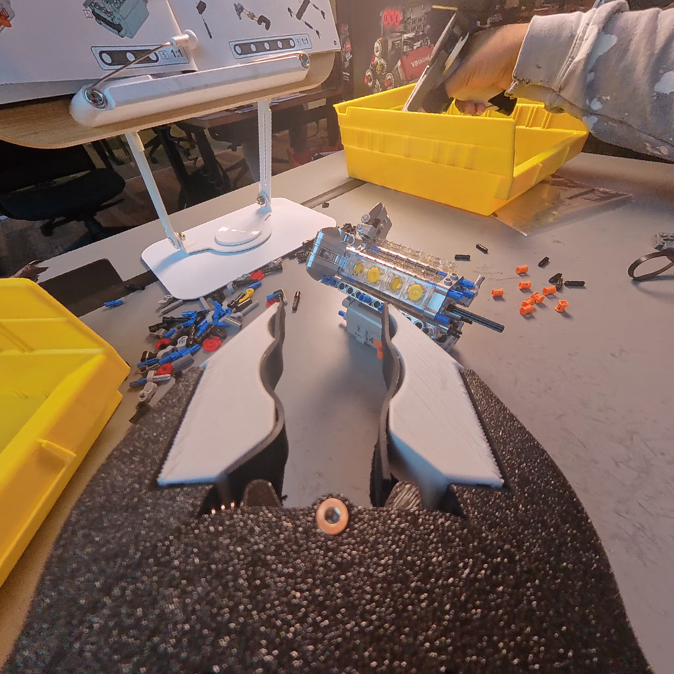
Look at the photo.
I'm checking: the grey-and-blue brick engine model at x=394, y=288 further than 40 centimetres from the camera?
Nope
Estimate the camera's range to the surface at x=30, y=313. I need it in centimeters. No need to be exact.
17 centimetres
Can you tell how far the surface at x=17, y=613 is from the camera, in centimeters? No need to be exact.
14 centimetres
